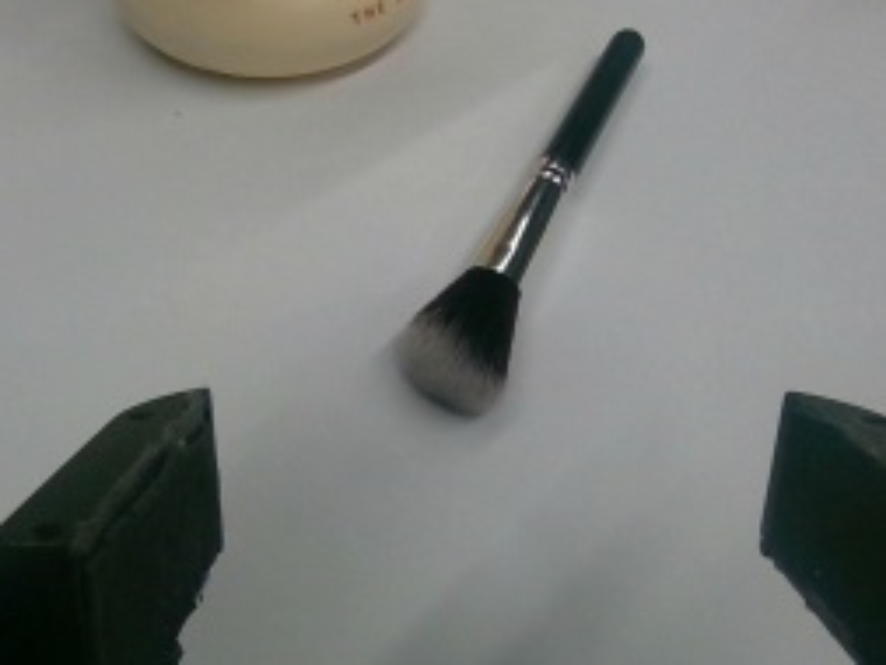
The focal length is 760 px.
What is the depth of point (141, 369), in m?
0.174
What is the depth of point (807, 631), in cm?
14.7
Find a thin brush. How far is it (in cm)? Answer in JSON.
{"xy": [457, 341], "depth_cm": 16.4}
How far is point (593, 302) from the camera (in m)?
0.191
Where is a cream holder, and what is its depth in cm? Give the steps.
Pixel: (250, 22)
Opposite edges: (127, 22), (407, 22)
Span in pixels = 407 - 127 = 280 px
Real span ≈ 8.3 cm
Depth = focal length × real span / span in pixels = 760 × 8.3 / 280 = 22.5 cm
